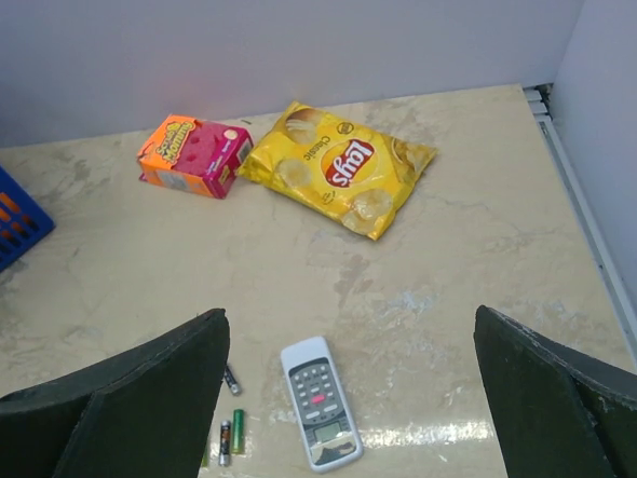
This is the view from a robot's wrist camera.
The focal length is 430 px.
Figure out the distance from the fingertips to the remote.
30.8 cm.
